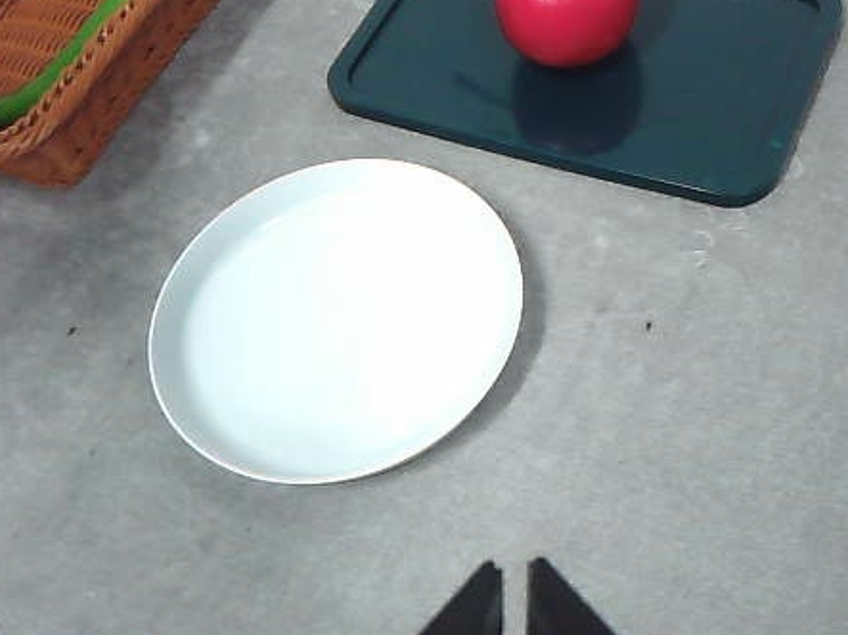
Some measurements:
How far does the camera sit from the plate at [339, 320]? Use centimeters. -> About 43.4 cm from the camera.
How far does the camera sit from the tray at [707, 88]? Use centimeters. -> About 47.0 cm from the camera.
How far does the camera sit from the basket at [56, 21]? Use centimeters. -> About 57.6 cm from the camera.
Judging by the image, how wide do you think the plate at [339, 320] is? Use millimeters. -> About 187 mm across.
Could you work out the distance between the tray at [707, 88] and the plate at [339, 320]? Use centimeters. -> Approximately 23.4 cm.
